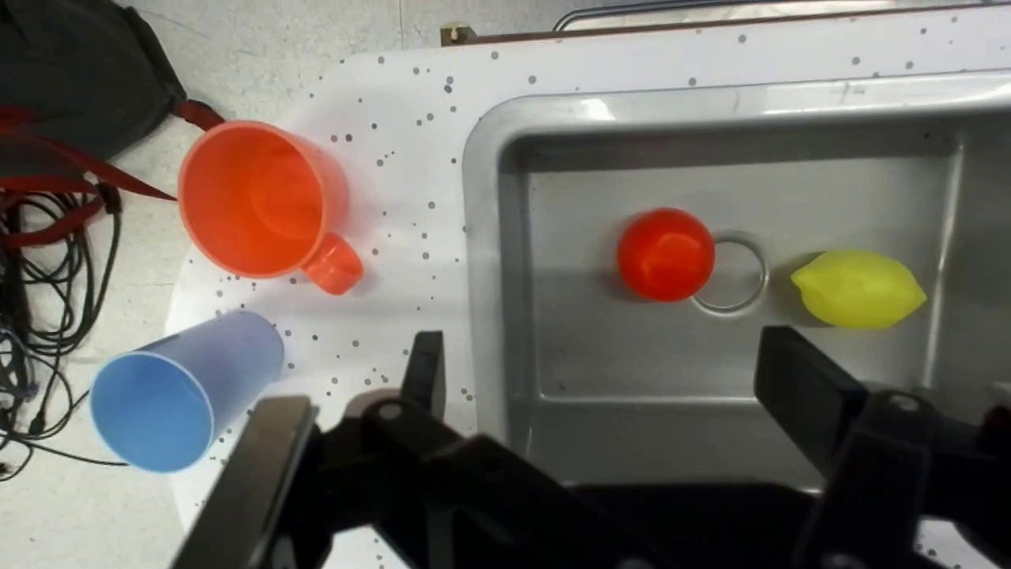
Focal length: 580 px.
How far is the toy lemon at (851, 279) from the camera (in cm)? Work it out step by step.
Actual size ≈ 4.1 cm
Edges: (832, 250), (884, 328)
Apparent size = √((884 − 832)² + (328 − 250)²) = 94 px
Distance = focal length × actual size / apparent size = 580 × 4.1 / 94 = 25.3 cm
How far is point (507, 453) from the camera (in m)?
0.093
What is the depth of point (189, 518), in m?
0.300
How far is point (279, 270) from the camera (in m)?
0.223
